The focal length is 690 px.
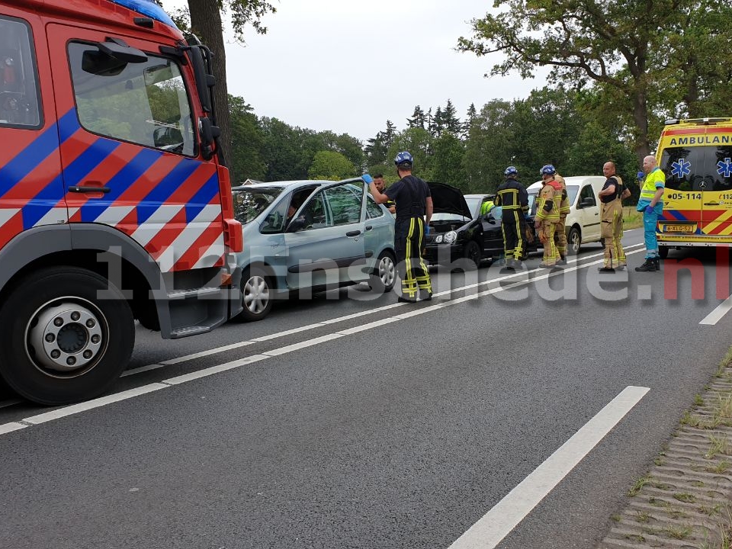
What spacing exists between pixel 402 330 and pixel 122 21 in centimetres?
393

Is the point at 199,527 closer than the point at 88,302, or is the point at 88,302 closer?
the point at 199,527

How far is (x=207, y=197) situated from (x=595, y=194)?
1295 cm

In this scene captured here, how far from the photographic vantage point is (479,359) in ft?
19.5

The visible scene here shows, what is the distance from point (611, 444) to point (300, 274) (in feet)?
17.7

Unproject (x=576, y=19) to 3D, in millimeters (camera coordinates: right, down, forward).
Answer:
(9084, -10990, 29313)

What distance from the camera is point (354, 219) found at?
960 centimetres

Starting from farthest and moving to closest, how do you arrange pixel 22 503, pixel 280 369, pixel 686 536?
pixel 280 369
pixel 22 503
pixel 686 536

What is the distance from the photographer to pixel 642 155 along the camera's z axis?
33.0 metres

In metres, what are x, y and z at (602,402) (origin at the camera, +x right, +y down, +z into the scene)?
(1.60, 0.87, 4.60)

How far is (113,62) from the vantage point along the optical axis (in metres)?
5.02

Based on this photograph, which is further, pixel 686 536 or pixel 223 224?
pixel 223 224

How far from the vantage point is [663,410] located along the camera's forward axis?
4352 mm

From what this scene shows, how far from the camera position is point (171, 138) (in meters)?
5.41

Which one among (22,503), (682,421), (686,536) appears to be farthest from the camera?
(682,421)

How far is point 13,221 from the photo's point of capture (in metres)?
4.48

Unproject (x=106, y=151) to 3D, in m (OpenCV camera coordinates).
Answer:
(-1.80, -0.86, 4.94)

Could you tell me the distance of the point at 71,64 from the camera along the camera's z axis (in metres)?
4.79

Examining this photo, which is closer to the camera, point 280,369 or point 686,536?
point 686,536

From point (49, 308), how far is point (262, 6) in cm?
1262

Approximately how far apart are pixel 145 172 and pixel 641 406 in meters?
3.87

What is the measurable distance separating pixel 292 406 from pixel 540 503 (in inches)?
82.8

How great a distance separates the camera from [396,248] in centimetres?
922
